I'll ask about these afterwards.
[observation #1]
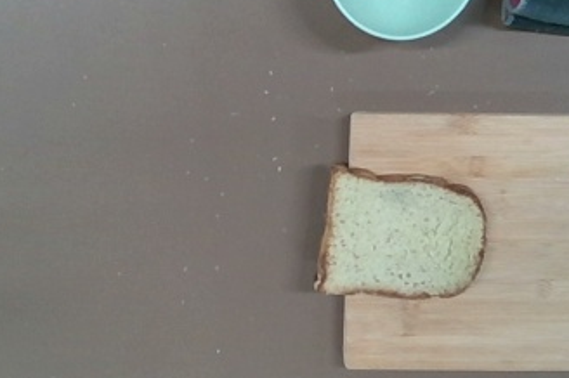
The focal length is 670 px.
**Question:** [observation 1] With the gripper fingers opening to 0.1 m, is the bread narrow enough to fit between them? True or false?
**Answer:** False

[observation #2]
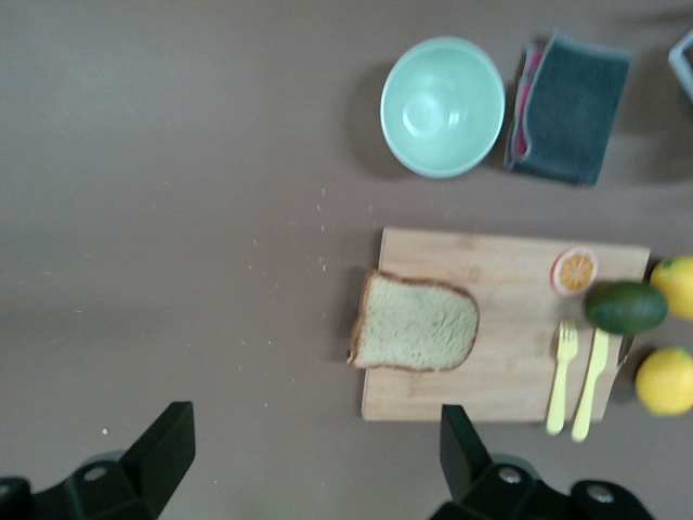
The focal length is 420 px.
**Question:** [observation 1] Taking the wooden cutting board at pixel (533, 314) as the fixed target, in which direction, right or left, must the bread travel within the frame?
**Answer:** Right

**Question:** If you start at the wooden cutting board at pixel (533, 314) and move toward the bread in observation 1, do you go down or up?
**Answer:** Up

